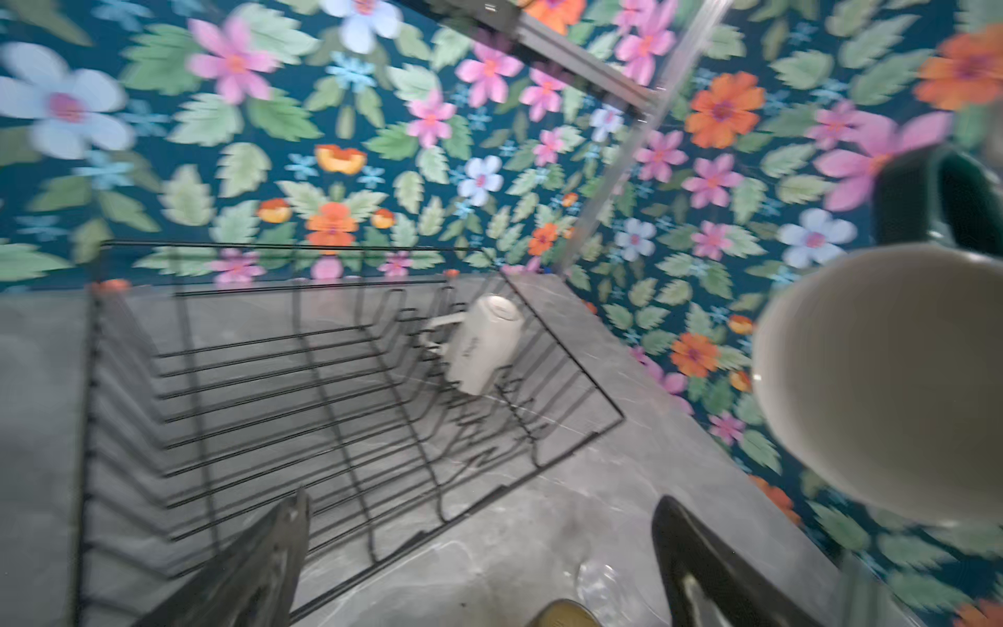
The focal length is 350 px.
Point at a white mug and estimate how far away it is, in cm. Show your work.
Pixel: (482, 345)
Opposite edges: (446, 362), (519, 311)
Size in pixels = √((519 - 446)² + (362 - 311)²) = 89 px
Actual size ≈ 11.8 cm
Distance from the camera = focal length · actual size / size in pixels = 350 · 11.8 / 89 = 46.4 cm
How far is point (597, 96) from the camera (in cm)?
65.1
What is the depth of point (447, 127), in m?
0.538
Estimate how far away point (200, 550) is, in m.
0.279
